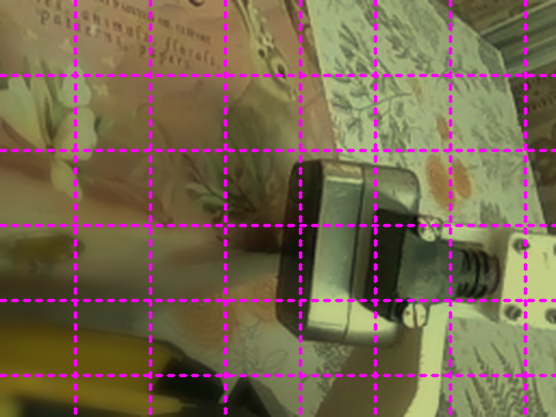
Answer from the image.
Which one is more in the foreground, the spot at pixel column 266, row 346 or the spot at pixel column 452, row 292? spot at pixel column 452, row 292
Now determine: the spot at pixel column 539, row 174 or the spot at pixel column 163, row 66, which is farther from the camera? spot at pixel column 539, row 174
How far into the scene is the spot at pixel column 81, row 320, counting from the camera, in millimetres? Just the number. 277
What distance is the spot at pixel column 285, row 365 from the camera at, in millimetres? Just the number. 366
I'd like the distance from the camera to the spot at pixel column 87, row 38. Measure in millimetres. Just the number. 190
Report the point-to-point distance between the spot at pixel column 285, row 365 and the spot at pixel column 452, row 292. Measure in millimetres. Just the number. 196
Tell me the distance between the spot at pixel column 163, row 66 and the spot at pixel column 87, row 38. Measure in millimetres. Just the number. 25
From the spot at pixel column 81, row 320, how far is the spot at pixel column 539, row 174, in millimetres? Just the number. 624
